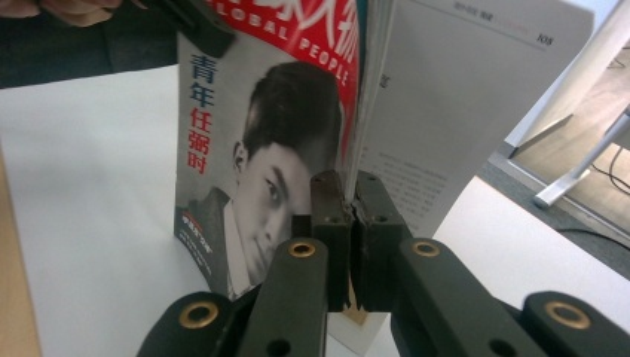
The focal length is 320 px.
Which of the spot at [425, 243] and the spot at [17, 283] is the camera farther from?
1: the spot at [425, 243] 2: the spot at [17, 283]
2: the spot at [17, 283]

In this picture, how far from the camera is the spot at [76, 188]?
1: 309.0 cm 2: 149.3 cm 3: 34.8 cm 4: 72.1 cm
3: 34.8 cm

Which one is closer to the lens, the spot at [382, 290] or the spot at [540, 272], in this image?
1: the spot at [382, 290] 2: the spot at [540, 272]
1: the spot at [382, 290]

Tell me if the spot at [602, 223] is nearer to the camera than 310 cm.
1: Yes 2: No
1: Yes

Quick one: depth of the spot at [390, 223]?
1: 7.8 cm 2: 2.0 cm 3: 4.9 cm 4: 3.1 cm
1: 7.8 cm

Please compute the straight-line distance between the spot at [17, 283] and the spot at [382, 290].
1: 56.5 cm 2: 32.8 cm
2: 32.8 cm

